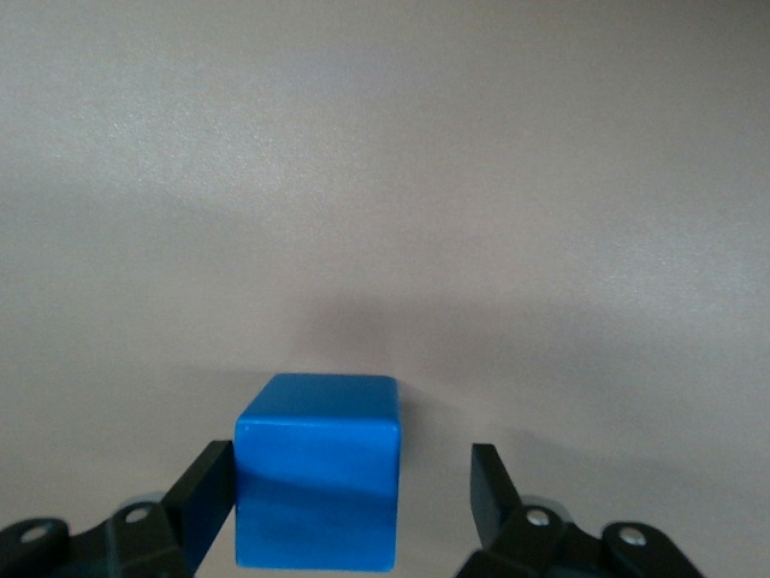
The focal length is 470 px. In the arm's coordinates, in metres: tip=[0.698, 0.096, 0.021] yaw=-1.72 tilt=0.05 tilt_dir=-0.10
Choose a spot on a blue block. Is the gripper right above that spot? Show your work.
Blue block: at (317, 436)
Going straight down, the gripper lands at: (357, 460)
Offset right in the picture ≈ -0.010 m
Offset up in the picture ≈ 0.020 m
Picture right, in the arm's axes = (cos(yaw), sin(yaw)) = (cos(-1.72), sin(-1.72)) = (-0.149, -0.989)
Picture up, in the arm's axes = (-sin(yaw), cos(yaw)) = (0.989, -0.149)
Move = offset right * picture right + offset up * picture up = -0.010 * (-0.149, -0.989) + 0.020 * (0.989, -0.149) = (0.021, 0.007) m
Goal = tip + move = (0.698, 0.096) + (0.021, 0.007) = (0.719, 0.103) m
Distance to move = sqrt(0.021^2 + 0.007^2) = 0.022 m
Lined up (within 0.02 m)? 0.022 >= 0.02, so no
